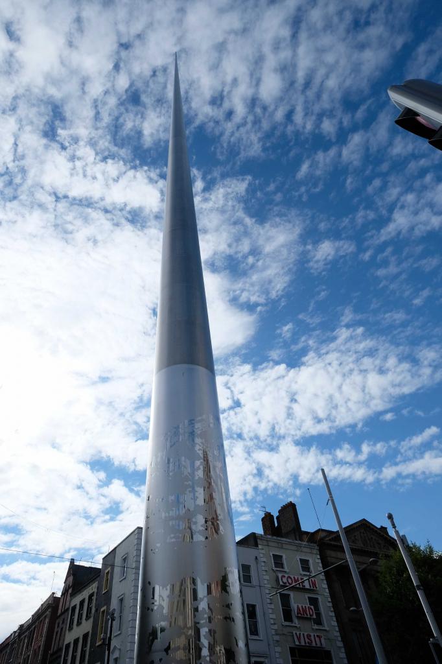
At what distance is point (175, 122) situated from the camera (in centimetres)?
1612

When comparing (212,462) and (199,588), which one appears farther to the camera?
(212,462)

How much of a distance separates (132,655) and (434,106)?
29916 millimetres

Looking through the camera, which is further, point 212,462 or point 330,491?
point 330,491

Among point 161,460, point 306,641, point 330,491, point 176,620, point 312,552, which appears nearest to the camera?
point 176,620

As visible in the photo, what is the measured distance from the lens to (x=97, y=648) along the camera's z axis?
31.8m

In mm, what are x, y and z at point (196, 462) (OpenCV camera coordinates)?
(-351, 1877, 6773)

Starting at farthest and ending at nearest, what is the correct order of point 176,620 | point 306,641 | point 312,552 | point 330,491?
point 312,552 → point 306,641 → point 330,491 → point 176,620

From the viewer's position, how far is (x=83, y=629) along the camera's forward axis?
35844 mm

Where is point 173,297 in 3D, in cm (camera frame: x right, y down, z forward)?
(-94, -68, 922)

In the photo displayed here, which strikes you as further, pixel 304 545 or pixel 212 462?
pixel 304 545

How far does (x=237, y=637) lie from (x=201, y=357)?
13.7ft

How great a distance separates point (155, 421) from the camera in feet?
24.5

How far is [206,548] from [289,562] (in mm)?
30678

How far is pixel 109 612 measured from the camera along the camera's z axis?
1068 inches

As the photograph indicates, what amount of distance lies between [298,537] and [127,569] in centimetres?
1320

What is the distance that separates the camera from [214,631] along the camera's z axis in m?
5.41

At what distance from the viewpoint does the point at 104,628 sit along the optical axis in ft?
101

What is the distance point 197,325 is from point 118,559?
2939cm

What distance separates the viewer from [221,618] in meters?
5.54

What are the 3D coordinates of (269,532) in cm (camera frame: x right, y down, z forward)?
(386, 1606, 3753)

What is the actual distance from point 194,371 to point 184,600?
3488mm

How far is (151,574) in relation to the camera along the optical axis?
5.90 m
